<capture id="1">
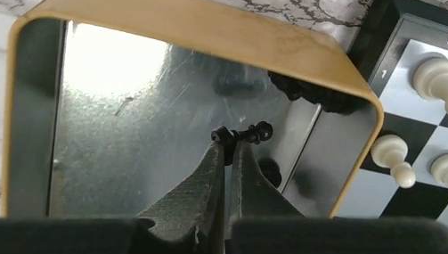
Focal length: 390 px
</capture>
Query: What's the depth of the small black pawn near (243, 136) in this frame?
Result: The small black pawn near (243, 136) sits about 0.149 m away.
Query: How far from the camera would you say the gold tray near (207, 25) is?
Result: Depth: 0.123 m.
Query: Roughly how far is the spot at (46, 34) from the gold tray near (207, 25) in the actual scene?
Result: It comes to 0.055 m.
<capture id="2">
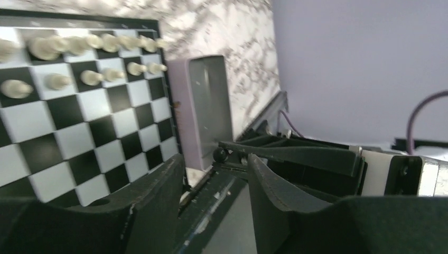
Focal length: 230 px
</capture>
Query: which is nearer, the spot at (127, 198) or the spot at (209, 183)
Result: The closer one is the spot at (127, 198).
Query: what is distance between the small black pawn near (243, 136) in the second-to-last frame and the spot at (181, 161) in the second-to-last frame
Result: Around 0.053 m.
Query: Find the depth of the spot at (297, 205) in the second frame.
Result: 0.068 m, roughly.
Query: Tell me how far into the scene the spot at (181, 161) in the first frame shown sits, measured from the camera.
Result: Depth: 0.192 m.
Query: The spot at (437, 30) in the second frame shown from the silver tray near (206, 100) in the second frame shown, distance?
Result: Around 0.644 m, point to point.
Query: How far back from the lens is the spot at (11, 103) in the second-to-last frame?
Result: The depth is 0.118 m.
